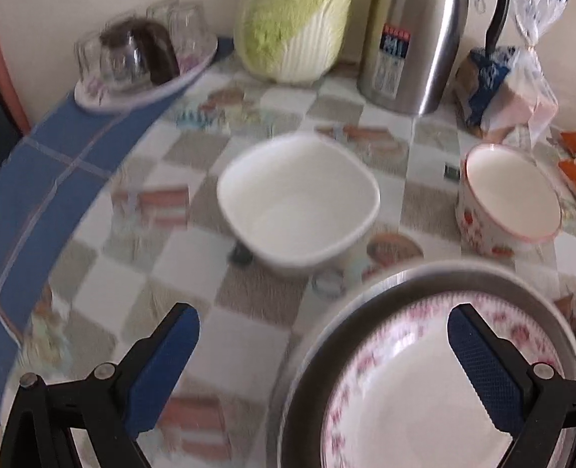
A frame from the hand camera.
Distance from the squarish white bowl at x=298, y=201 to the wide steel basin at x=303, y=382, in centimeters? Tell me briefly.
I'd say 17.3 cm.
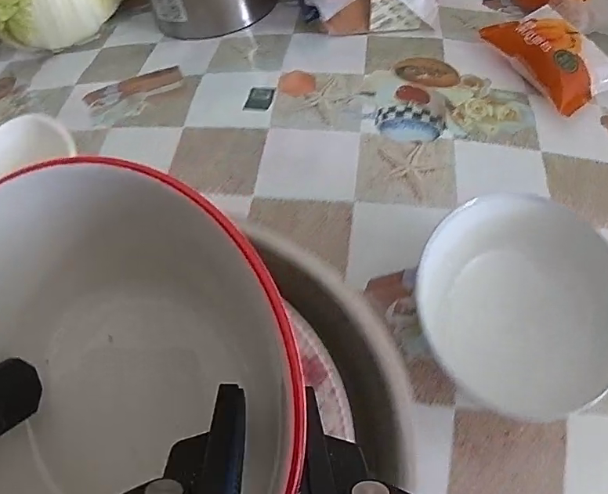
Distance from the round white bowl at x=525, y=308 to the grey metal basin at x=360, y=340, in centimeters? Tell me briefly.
I'd say 10.1 cm.
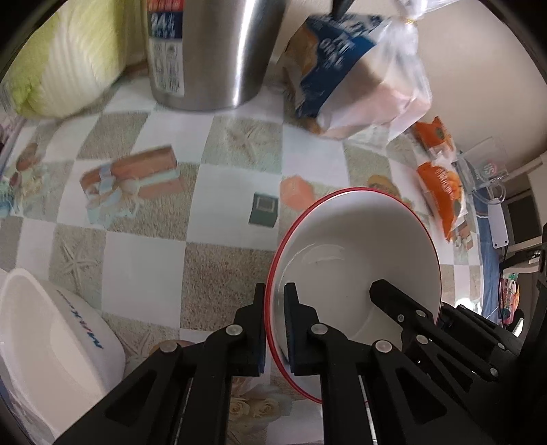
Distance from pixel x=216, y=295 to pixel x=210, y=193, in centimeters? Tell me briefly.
I'd say 7.4 cm.
